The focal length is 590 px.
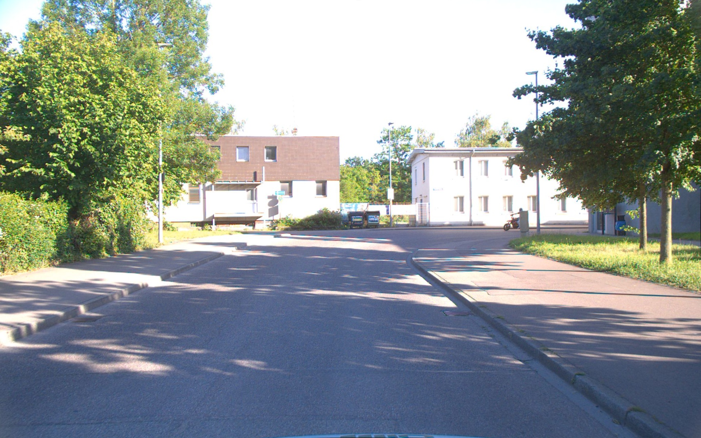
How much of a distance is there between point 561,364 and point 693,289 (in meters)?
5.60

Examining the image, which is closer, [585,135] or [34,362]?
[34,362]

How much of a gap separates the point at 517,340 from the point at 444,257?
11137 mm

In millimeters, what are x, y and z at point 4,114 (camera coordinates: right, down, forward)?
(-10821, -2968, 18154)

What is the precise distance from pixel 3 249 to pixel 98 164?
15.4 feet

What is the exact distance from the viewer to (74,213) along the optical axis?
1903cm

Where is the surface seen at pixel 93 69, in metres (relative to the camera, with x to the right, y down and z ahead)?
(-8.09, -4.29, 18.14)

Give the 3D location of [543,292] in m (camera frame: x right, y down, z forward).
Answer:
(3.29, 1.29, 10.38)

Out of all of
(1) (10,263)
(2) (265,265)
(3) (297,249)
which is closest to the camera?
(1) (10,263)

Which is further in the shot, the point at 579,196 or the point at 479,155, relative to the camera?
the point at 479,155

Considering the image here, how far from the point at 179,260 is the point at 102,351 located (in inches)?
432

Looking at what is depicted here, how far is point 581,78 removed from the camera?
1273cm

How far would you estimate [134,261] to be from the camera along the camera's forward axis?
17396mm

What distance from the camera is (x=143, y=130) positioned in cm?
1872

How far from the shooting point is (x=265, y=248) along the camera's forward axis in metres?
24.8

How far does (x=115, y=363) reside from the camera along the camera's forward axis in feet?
20.5

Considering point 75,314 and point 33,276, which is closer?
point 75,314

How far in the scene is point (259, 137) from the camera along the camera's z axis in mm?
49643

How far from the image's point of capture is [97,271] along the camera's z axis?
1473cm

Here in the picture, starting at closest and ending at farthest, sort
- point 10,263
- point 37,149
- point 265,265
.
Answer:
point 10,263, point 265,265, point 37,149

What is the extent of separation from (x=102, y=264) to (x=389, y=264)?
821 centimetres

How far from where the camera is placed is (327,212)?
164 feet

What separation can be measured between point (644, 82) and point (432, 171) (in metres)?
40.6
